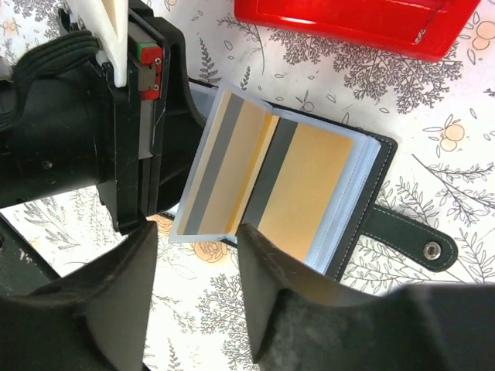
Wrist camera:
Depth check: which is nearer the camera, the strap located at (406, 235) or the red tray?
red tray
Please check if the strap located at (406, 235)'s width goes beyond 9 mm. True or false?
True
